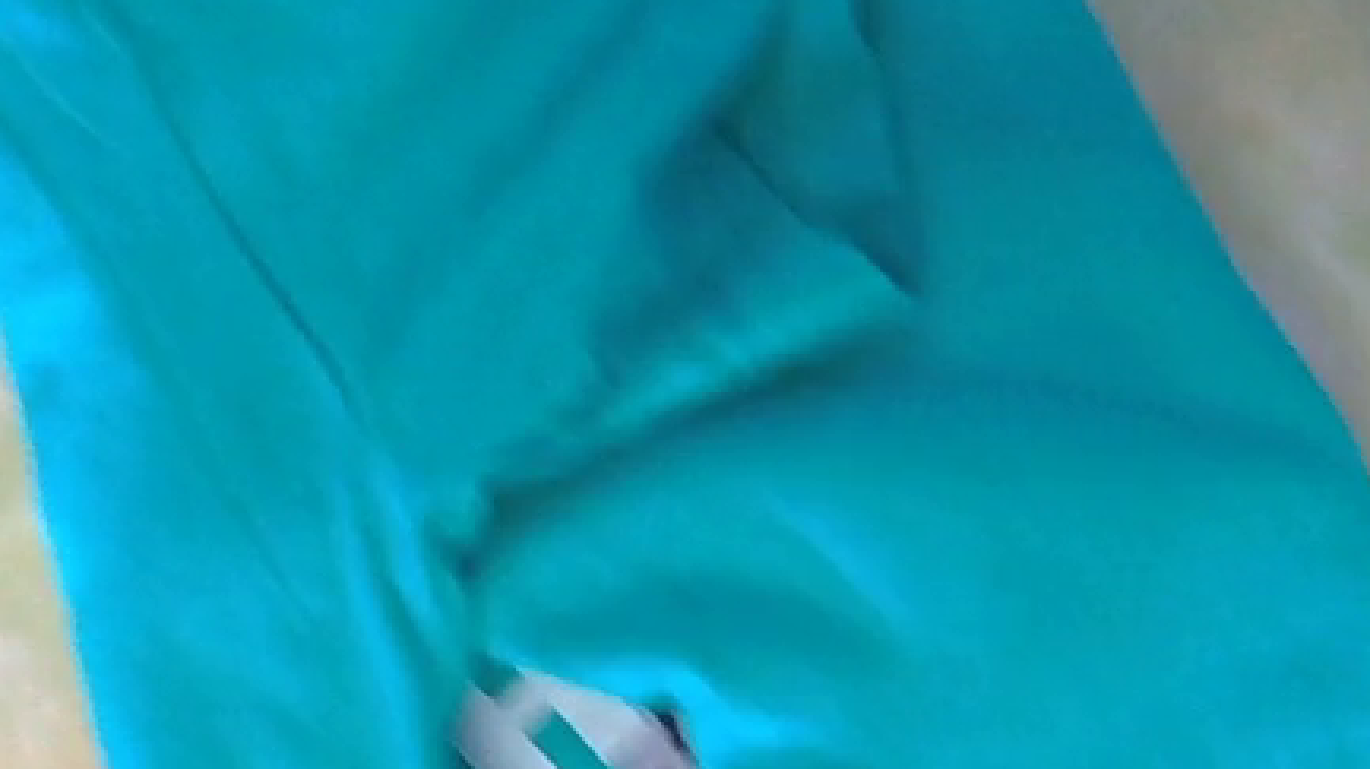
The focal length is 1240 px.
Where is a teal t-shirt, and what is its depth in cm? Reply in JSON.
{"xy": [1099, 735], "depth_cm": 18.7}
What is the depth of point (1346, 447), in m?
0.179
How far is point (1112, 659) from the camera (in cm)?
18.6
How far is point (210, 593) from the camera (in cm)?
21.5
